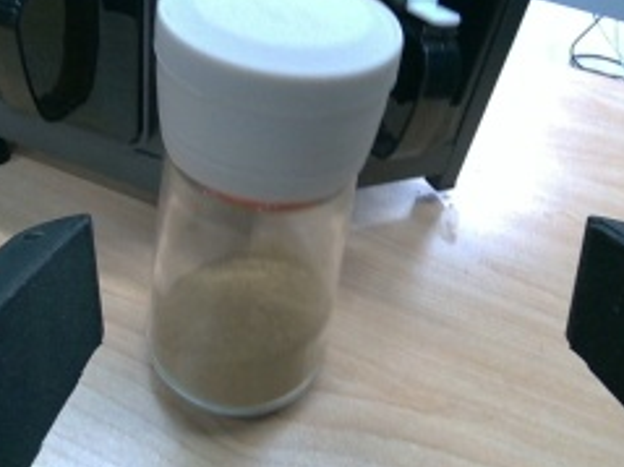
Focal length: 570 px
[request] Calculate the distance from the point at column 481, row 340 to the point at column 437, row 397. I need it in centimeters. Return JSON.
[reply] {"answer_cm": 3.8}
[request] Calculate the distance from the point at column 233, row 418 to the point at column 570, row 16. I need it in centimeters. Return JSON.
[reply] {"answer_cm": 255.8}
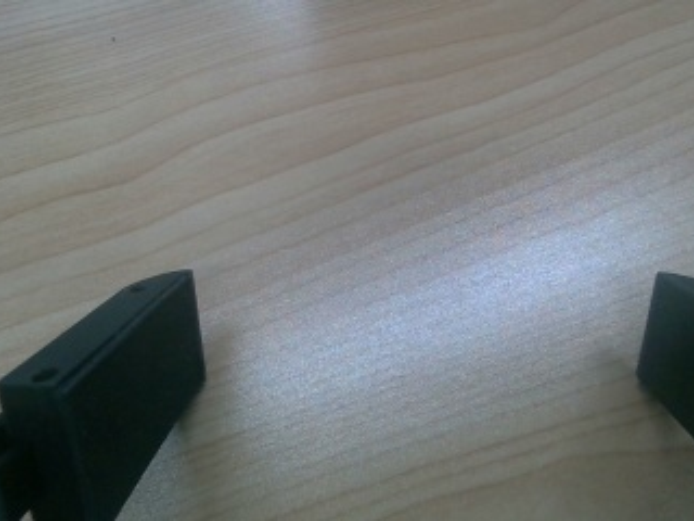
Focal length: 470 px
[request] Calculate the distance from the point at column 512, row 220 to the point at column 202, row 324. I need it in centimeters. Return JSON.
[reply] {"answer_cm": 7.8}
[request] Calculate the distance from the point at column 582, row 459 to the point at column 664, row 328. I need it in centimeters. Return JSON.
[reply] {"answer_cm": 3.2}
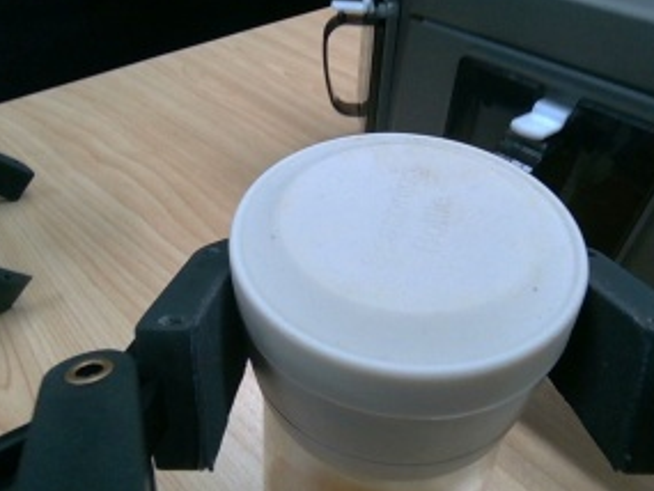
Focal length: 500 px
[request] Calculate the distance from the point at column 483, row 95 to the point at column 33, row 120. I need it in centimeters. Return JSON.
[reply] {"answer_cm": 34.4}
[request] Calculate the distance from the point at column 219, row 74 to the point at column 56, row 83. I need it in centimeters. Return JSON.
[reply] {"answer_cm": 86.8}
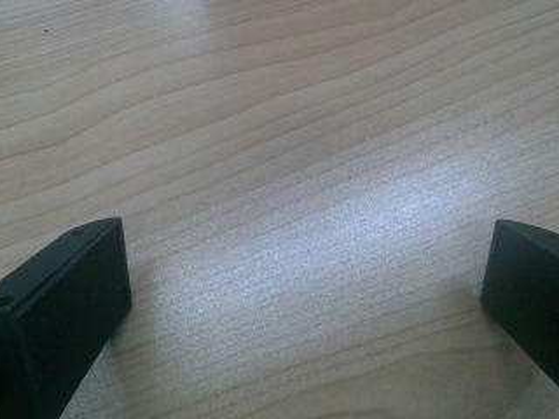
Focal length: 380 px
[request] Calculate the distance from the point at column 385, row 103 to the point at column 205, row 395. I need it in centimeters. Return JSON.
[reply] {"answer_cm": 10.6}
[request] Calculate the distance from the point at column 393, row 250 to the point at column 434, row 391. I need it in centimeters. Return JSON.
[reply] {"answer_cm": 3.7}
